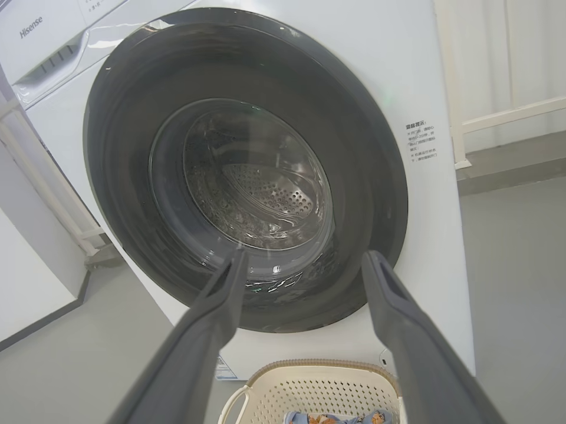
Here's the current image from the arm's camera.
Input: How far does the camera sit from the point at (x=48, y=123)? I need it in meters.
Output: Close to 0.447m.
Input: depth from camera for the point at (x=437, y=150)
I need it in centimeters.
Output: Around 31.8cm.
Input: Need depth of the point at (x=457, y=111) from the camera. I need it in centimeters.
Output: 94.2cm from the camera.
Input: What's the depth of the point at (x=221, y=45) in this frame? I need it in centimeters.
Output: Roughly 30.3cm from the viewpoint.
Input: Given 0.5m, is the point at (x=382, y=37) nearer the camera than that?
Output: Yep.
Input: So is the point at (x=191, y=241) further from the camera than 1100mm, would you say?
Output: Nope.
